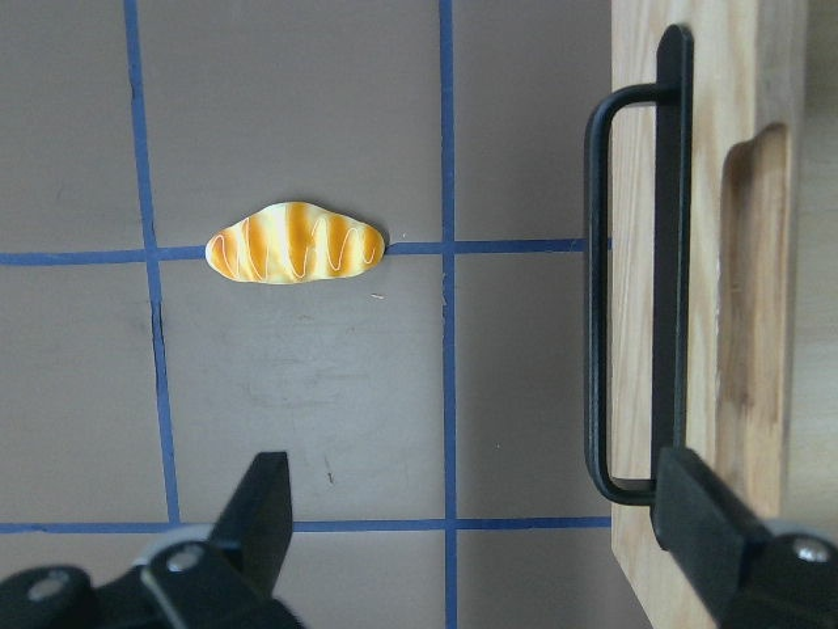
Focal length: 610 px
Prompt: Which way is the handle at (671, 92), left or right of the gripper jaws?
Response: Easy: right.

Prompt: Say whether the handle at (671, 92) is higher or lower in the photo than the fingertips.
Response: The handle at (671, 92) is higher in the photo.

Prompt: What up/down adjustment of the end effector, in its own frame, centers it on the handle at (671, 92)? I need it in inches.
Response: The gripper should go 4.1 inches up.

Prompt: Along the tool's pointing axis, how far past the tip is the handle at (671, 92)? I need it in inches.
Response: Roughly 3.6 inches ahead of the tips.

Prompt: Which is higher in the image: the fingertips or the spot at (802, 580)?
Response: In the image, the fingertips appear higher than the spot at (802, 580).

